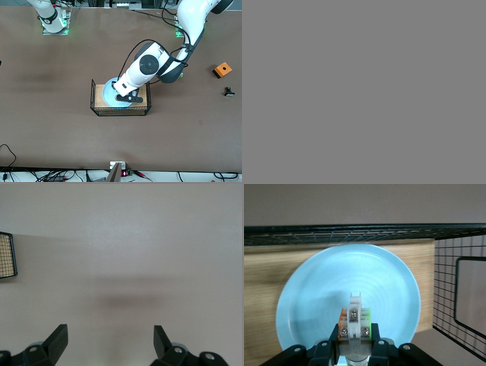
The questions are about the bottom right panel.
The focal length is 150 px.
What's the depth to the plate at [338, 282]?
Around 20.3 cm
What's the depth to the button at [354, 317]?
Around 12.5 cm
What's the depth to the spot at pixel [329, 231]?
Around 11.4 cm
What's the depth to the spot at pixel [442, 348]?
Around 53.0 cm
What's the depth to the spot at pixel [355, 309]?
Around 12.8 cm
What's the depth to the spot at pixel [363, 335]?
Around 12.8 cm
